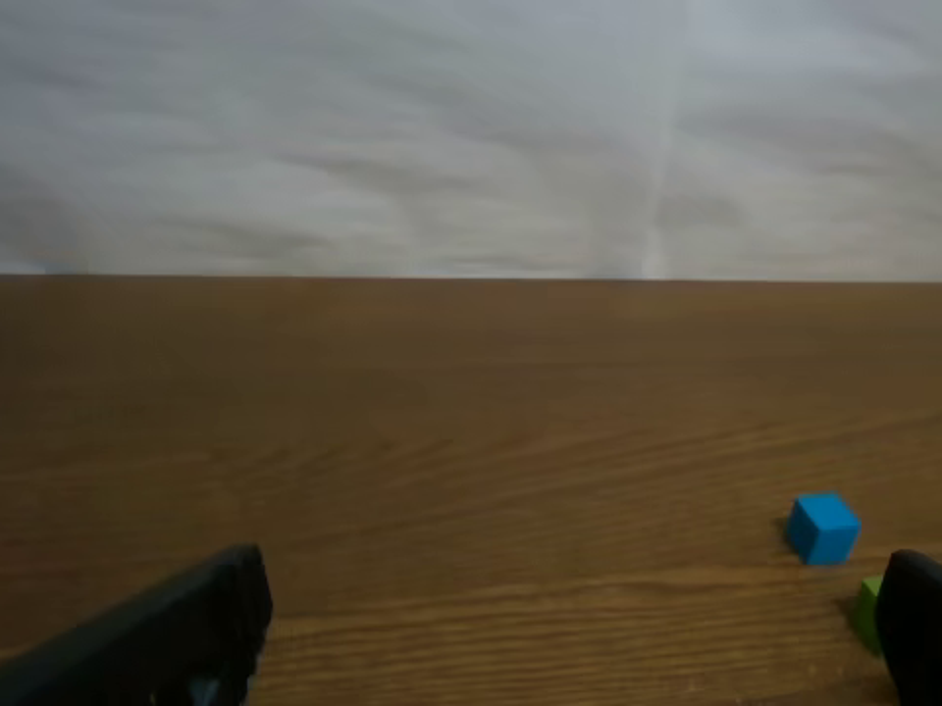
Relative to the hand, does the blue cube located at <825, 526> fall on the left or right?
right
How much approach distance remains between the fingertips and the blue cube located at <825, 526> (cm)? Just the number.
20.0
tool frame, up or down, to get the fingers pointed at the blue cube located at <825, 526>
down
